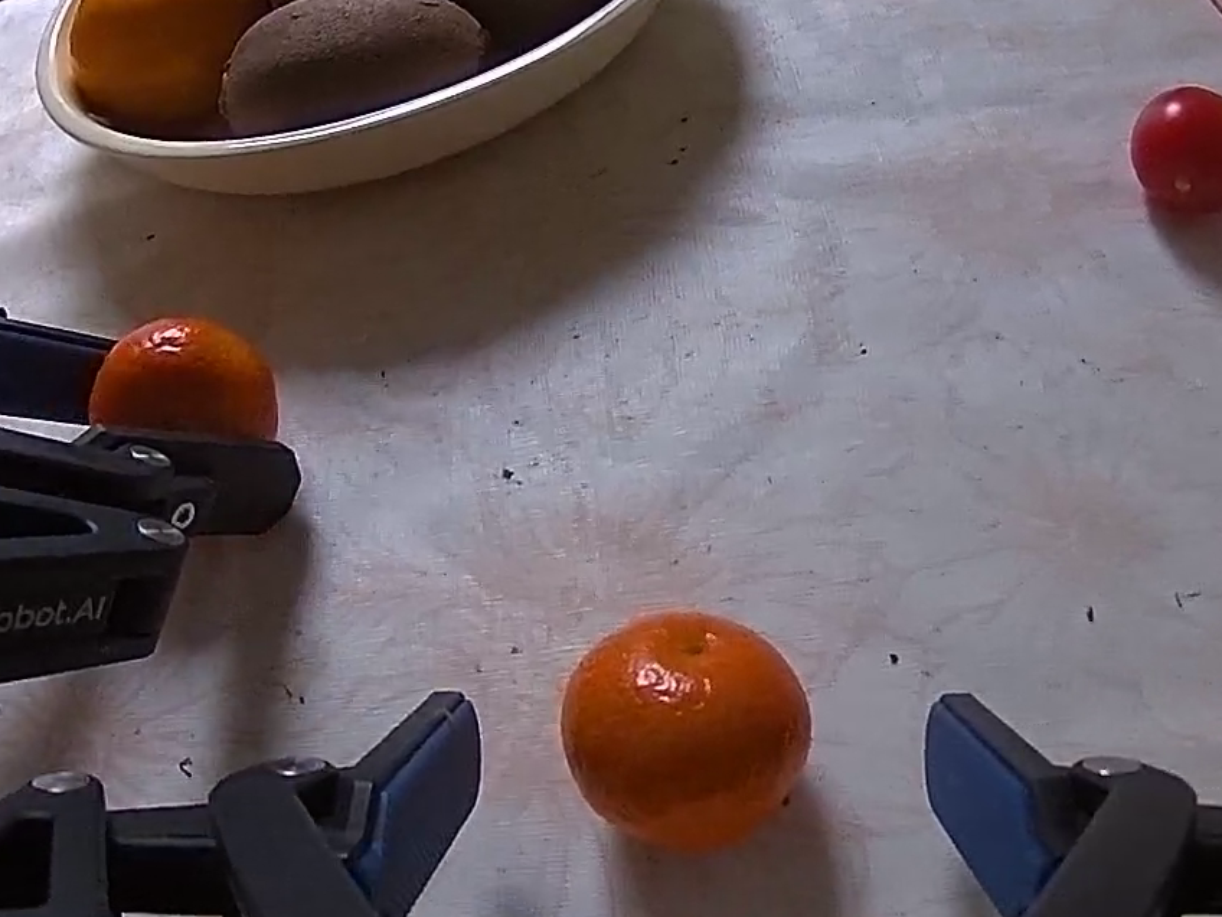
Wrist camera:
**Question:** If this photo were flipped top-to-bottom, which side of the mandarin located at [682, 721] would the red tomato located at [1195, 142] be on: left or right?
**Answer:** Right.

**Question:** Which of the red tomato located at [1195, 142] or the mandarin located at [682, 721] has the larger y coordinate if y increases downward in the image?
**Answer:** The mandarin.

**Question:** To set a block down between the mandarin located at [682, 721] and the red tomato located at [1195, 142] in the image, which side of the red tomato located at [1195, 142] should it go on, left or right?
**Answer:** Left.

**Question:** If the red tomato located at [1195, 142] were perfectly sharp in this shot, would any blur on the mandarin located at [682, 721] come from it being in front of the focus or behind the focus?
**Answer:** In front of the focus.

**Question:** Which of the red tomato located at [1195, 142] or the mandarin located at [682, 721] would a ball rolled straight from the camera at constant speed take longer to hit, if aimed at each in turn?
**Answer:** The red tomato.

